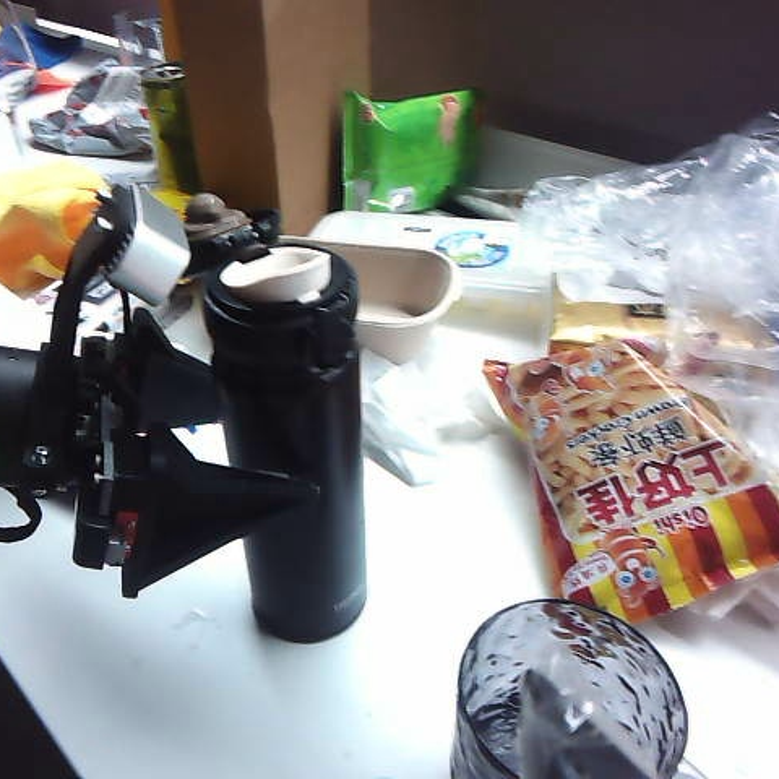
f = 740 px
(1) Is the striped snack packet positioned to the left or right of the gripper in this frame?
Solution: right
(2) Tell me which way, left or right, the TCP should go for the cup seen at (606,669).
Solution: right
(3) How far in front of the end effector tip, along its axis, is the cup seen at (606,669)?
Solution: 134 millimetres
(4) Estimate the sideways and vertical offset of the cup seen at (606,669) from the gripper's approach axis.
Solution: 127 millimetres to the right, 169 millimetres down
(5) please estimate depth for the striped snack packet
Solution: 379 millimetres
